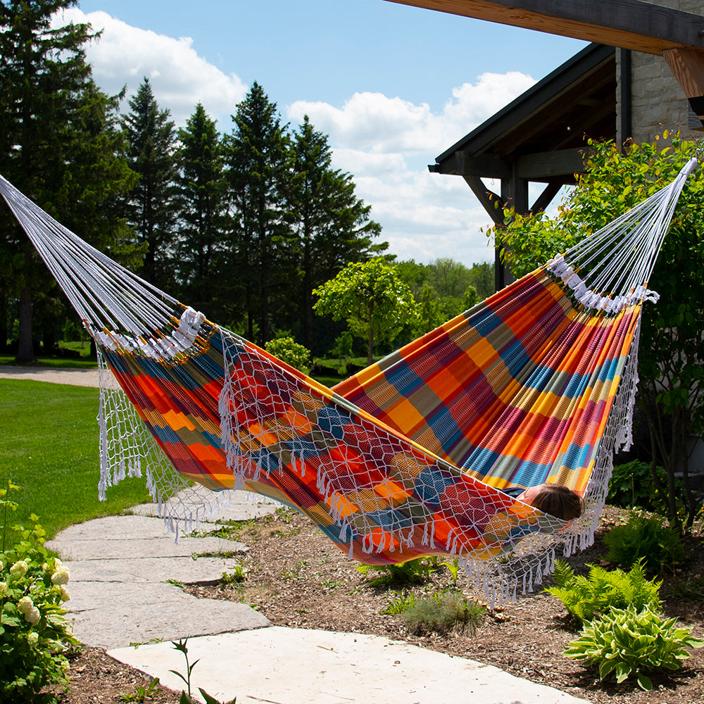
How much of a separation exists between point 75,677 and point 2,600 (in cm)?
35

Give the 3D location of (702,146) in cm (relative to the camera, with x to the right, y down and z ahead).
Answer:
(133, -78, 278)

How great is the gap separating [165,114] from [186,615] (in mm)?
20051

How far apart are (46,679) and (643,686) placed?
5.20 feet

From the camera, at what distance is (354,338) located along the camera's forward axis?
1895cm

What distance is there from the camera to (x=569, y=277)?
95.3 inches

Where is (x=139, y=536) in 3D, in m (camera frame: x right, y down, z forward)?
(-1.02, 0.88, 3.50)

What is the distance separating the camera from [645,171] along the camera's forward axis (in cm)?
291

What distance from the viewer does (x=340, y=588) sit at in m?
2.95

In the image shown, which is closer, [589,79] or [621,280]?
[621,280]

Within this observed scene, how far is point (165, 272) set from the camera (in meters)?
19.7

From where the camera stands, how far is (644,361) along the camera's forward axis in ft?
9.42

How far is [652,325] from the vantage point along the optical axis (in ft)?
9.34

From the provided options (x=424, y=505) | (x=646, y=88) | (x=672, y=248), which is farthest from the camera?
(x=646, y=88)

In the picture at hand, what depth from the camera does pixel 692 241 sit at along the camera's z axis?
2.73 meters

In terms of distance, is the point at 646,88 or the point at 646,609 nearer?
the point at 646,609

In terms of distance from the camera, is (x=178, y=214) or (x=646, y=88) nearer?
(x=646, y=88)

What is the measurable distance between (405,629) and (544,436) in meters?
0.83

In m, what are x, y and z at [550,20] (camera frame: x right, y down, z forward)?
(0.58, -0.97, 2.13)

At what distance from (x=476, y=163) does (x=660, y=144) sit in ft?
6.45

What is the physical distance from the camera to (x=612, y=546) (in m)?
2.86

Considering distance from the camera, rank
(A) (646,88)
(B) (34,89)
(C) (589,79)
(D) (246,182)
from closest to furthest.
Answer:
(A) (646,88), (C) (589,79), (B) (34,89), (D) (246,182)

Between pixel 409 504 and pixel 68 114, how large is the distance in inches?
522
